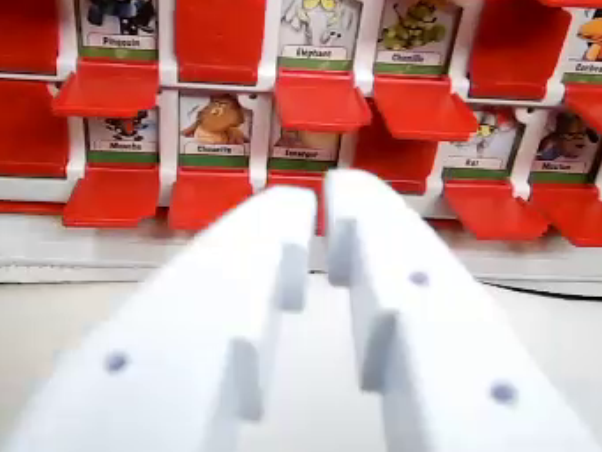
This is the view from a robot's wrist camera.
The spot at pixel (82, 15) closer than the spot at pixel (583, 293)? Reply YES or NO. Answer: YES.
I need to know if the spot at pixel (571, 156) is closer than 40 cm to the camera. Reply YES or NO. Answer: YES.
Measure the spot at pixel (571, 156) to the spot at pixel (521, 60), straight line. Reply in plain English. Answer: Measured point to point, the spot at pixel (571, 156) and the spot at pixel (521, 60) are 5.1 cm apart.
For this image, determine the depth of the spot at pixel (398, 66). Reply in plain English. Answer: The spot at pixel (398, 66) appears at a camera distance of 20.3 cm.
